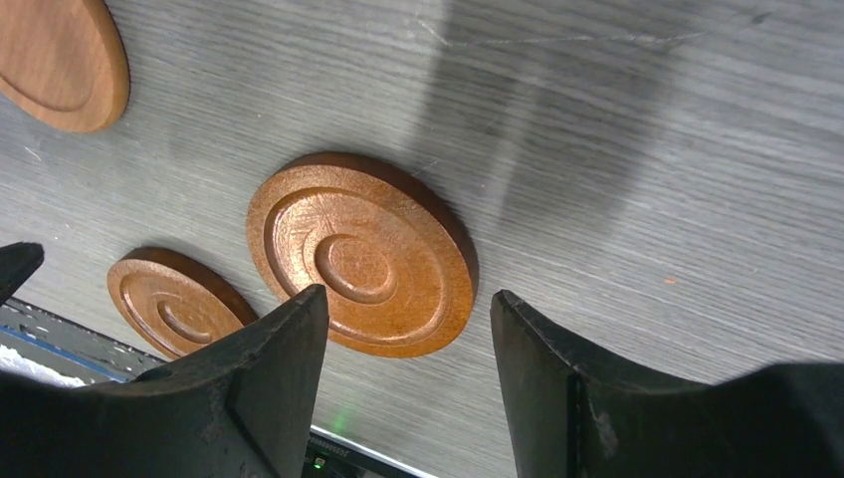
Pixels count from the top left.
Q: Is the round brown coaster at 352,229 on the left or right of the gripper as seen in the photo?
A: Left
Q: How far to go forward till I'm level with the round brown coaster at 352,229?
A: ~3.9 centimetres
